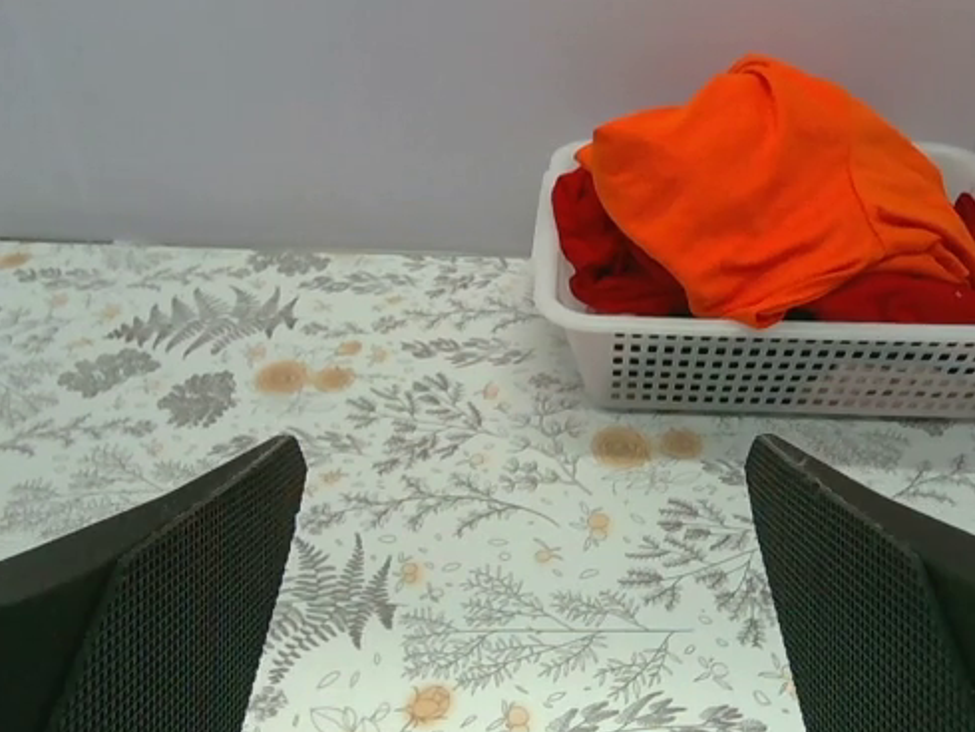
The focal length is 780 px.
<question>Estimate the left/right move needed to align the gripper with the basket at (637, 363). Use mm.</question>
<answer>right 69 mm</answer>
<question>If I wanted my jaws lined up with the orange cloth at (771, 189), how far would I slide sideways in mm?</question>
<answer>right 142 mm</answer>
<question>Forward distance along the gripper's axis, fingertips to the basket in mm?</question>
<answer>234 mm</answer>
